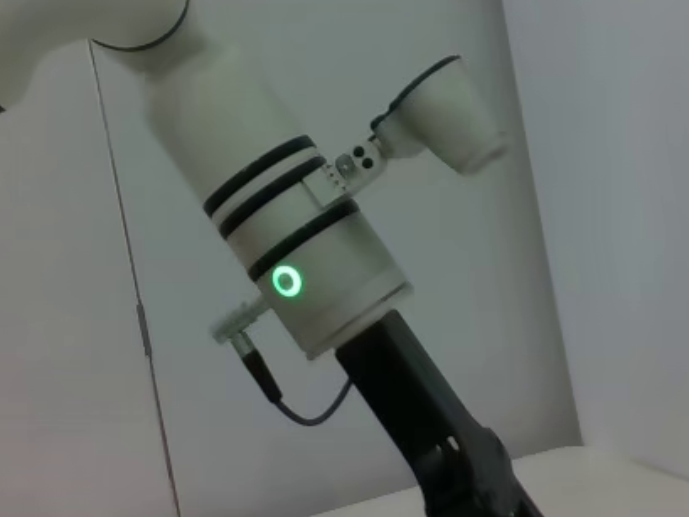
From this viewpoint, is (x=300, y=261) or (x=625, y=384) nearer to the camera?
(x=300, y=261)

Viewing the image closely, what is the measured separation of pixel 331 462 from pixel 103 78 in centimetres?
37.4

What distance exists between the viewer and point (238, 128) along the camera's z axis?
0.440 meters

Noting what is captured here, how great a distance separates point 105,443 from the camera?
82.7 centimetres

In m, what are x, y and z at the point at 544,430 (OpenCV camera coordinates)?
(0.181, 0.155, 0.939)

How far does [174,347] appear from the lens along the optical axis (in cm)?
83.7

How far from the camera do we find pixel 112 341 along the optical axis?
82.2 centimetres

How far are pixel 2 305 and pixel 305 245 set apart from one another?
43.6 centimetres

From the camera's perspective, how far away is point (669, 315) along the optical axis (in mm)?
767

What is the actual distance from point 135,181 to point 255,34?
0.516 feet

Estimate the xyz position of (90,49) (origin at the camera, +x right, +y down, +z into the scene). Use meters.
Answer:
(-0.202, -0.166, 0.802)

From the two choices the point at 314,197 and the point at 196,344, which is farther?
the point at 196,344

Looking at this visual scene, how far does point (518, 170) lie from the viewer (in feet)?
3.003

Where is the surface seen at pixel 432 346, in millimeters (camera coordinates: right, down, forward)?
(77, 77, 902)

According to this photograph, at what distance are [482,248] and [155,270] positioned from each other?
28.9 centimetres

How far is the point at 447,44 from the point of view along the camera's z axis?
0.888 m

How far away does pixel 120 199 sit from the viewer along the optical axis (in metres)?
0.816

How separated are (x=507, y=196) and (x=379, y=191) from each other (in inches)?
4.74

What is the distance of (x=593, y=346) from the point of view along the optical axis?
871 mm

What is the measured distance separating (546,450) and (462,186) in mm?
253
